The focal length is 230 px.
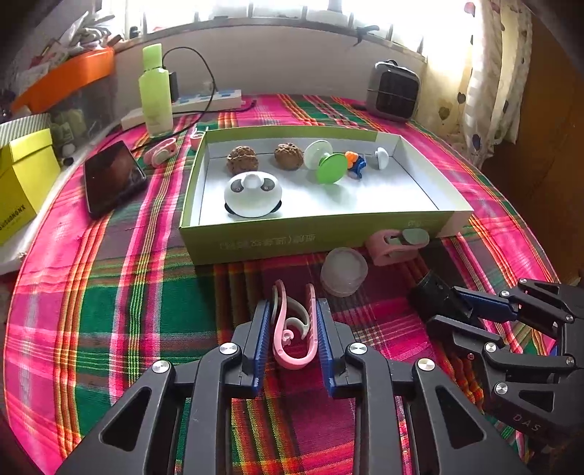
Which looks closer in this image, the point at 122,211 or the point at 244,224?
the point at 244,224

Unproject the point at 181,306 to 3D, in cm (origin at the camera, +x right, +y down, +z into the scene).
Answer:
(-6.8, 3.6, 12.3)

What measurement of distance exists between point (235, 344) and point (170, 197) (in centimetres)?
16.2

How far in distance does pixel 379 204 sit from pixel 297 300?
12.5 centimetres

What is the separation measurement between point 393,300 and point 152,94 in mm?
380

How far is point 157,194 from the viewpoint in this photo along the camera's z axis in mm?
186

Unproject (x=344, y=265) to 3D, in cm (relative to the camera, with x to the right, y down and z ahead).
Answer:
(3.1, 1.0, 13.1)

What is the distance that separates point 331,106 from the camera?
1.353 feet

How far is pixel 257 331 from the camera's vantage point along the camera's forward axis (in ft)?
0.295

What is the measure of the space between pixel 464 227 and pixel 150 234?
12.10 inches

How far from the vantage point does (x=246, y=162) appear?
185 mm

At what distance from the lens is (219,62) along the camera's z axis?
40.0cm

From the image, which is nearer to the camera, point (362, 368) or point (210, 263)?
point (362, 368)

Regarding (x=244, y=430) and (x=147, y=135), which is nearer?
(x=244, y=430)

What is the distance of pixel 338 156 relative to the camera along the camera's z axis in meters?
0.185

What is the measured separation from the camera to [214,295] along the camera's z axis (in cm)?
13.0

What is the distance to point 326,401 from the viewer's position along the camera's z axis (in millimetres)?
97
